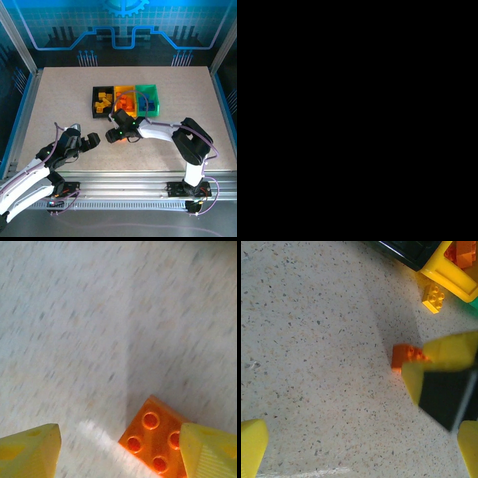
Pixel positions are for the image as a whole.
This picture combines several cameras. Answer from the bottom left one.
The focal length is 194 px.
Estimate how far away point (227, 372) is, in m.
0.112
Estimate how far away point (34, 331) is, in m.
0.151
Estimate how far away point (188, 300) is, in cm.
11.9
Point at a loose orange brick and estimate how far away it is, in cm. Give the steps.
Location: (155, 438)
Edge pixels: (147, 466), (182, 416)
Span in pixels = √((182 − 147)² + (466 − 416)²) = 61 px
Actual span ≈ 3.3 cm
Depth = focal length × actual span ÷ span in pixels = 194 × 3.3 ÷ 61 = 10.5 cm
